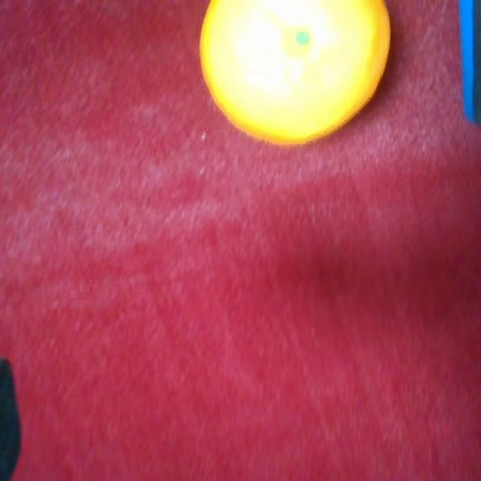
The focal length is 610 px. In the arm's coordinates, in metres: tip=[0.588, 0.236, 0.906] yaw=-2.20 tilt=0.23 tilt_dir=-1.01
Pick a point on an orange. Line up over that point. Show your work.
Orange: at (292, 67)
Spot straight below the gripper: (224, 239)
Offset right in the picture ≈ 0.022 m
Offset up in the picture ≈ 0.074 m
Picture right, in the arm's axes = (cos(yaw), sin(yaw)) = (cos(-2.20), sin(-2.20)) = (-0.589, -0.808)
Picture up, in the arm's axes = (-sin(yaw), cos(yaw)) = (0.808, -0.589)
Move = offset right · picture right + offset up · picture up = 0.022 · (-0.589, -0.808) + 0.074 · (0.808, -0.589) = (0.047, -0.061) m
New position = tip + move = (0.588, 0.236) + (0.047, -0.061) = (0.635, 0.175) m
Distance to move = √(0.047² + (-0.061)²) = 0.077 m
Lined up before the move (within 0.02 m)? 0.077 ≥ 0.02, so no
